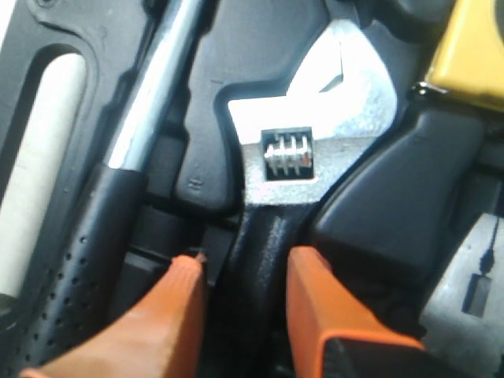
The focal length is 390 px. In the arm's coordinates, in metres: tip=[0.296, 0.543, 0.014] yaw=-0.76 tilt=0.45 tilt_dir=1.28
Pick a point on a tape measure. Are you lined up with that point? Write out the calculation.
Tape measure: at (466, 68)
Where the gripper would land: (252, 272)
Offset right in the picture ≈ 0.061 m
Offset up in the picture ≈ 0.062 m
Picture right, in the arm's axes = (cos(yaw), sin(yaw)) = (cos(-0.76), sin(-0.76)) = (0.725, -0.689)
Picture up, in the arm's axes = (-sin(yaw), cos(yaw)) = (0.689, 0.725)
Move = offset right × picture right + offset up × picture up = 0.061 × (0.725, -0.689) + 0.062 × (0.689, 0.725) = (0.087, 0.003) m
Goal = tip + move = (0.296, 0.543) + (0.087, 0.003) = (0.383, 0.546) m
Length of the move = √(0.087² + 0.003²) = 0.087 m
Lined up (within 0.02 m)? 0.087 ≥ 0.02, so no
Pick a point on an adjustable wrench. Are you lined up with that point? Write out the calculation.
Adjustable wrench: at (302, 138)
Where the gripper would land: (252, 272)
Offset right in the picture ≈ 0.015 m
Offset up in the picture ≈ 0.044 m
Picture right, in the arm's axes = (cos(yaw), sin(yaw)) = (cos(-0.76), sin(-0.76)) = (0.725, -0.689)
Picture up, in the arm's axes = (-sin(yaw), cos(yaw)) = (0.689, 0.725)
Move = offset right × picture right + offset up × picture up = 0.015 × (0.725, -0.689) + 0.044 × (0.689, 0.725) = (0.041, 0.022) m
Goal = tip + move = (0.296, 0.543) + (0.041, 0.022) = (0.337, 0.565) m
Length of the move = √(0.041² + 0.022²) = 0.047 m
Lined up (within 0.02 m)? 0.047 ≥ 0.02, so no
